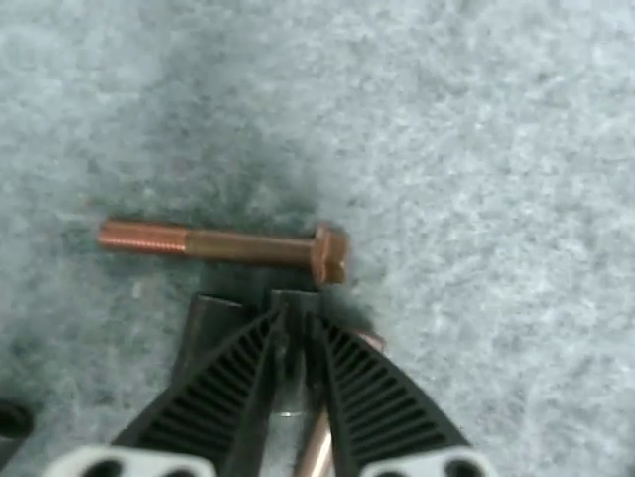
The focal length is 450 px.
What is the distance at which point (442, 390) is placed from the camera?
0.129 metres

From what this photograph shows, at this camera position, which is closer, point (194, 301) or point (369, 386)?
point (369, 386)

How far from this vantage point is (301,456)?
0.129m

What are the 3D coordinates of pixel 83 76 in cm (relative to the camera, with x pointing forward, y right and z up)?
(13.6, -7.5, 4.9)

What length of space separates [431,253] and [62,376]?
0.112 meters

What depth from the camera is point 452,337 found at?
130mm

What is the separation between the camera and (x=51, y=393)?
0.417 ft

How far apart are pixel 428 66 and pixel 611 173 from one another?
0.212 feet

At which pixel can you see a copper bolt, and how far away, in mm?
(223, 243), 124 mm

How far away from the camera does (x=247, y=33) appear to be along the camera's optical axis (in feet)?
0.453

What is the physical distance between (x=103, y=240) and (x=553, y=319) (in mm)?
130

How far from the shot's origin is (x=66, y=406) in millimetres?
127

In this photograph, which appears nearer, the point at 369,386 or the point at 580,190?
the point at 369,386

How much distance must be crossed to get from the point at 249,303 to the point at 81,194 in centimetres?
5.9

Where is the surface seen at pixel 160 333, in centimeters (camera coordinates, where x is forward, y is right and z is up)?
(12.9, -4.9, -2.7)

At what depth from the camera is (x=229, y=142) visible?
13.5 centimetres

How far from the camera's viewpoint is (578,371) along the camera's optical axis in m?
0.130
